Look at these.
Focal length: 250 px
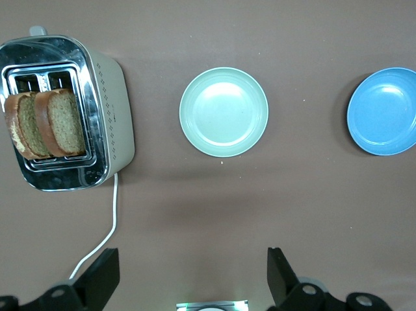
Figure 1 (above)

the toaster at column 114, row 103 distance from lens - 467 mm
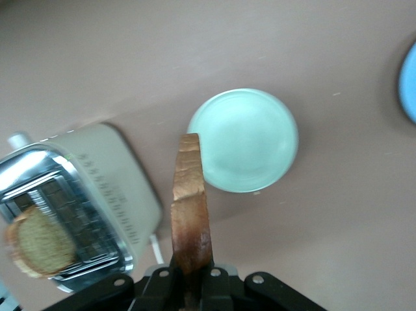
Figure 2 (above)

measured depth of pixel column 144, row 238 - 417 mm
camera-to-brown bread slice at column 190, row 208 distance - 121 mm
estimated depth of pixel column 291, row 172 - 498 mm
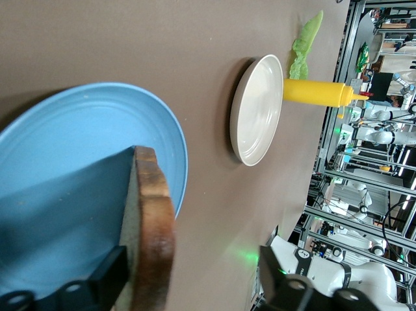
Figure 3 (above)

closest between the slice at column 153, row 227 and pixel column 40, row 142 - the slice at column 153, row 227
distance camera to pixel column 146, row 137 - 252 mm
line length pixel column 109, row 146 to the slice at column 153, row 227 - 116 mm
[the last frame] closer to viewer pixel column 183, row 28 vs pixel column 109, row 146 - pixel column 109, row 146
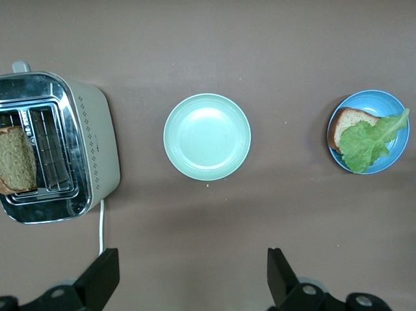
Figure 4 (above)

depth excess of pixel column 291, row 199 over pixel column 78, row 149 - 218 mm
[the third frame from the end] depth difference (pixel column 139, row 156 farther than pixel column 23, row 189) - 166 mm
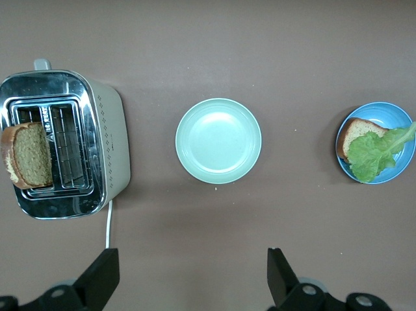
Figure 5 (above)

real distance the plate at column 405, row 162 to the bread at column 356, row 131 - 165 mm
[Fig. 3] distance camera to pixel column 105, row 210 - 229 mm
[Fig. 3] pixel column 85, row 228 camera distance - 213 mm
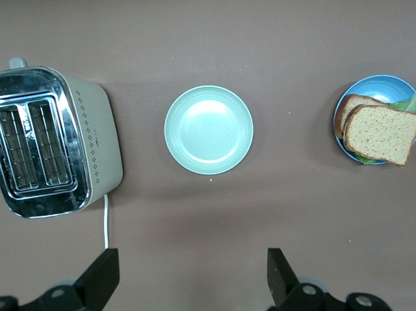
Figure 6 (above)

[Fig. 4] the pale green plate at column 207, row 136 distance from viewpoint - 588 mm
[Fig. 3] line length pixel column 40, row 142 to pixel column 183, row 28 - 188 mm
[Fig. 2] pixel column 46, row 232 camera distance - 367 mm
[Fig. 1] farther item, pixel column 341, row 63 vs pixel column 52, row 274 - pixel column 52, row 274
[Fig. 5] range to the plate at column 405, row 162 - 611 mm
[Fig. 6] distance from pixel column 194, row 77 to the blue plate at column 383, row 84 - 425 mm
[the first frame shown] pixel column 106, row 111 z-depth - 426 mm
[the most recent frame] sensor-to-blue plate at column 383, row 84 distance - 562 mm
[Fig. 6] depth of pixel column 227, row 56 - 563 mm
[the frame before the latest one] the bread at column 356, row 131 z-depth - 575 mm
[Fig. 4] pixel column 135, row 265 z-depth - 636 mm
